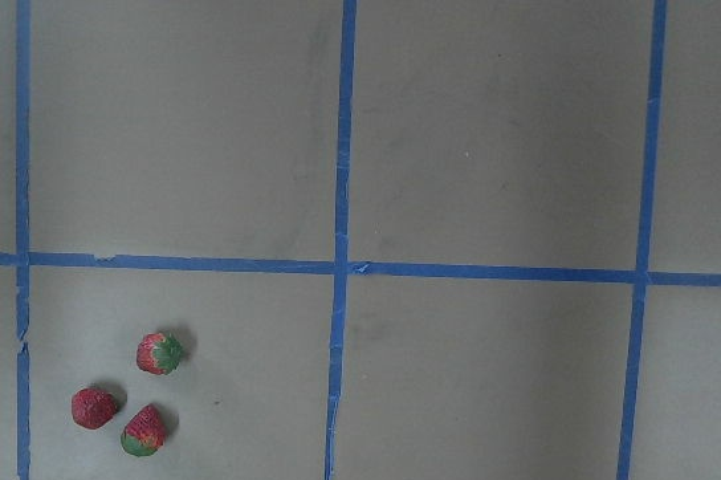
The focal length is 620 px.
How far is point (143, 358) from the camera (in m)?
0.45
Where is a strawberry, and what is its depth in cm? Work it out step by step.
Location: (142, 438)
Edge pixels: (127, 452), (160, 418)
Apparent size = √((160 − 127)² + (452 − 418)²) = 47 px
Physical size ≈ 3.4 cm
Depth = focal length × physical size / apparent size = 620 × 3.4 / 47 = 44.9 cm
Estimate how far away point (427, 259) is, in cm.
47.4
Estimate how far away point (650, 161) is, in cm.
46.9
